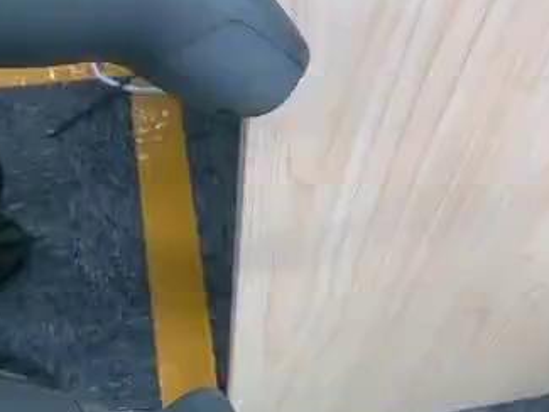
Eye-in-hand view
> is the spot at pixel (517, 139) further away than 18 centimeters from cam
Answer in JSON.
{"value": true}
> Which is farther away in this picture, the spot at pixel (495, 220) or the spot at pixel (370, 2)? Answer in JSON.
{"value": "spot at pixel (495, 220)"}
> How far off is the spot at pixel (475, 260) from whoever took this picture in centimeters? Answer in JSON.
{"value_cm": 44.3}
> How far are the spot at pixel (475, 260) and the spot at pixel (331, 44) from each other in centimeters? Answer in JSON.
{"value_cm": 23.0}
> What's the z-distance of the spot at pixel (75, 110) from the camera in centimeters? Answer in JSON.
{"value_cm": 92.0}
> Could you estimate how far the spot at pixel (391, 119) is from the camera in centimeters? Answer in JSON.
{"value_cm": 30.2}
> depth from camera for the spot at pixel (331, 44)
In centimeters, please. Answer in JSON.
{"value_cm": 25.8}
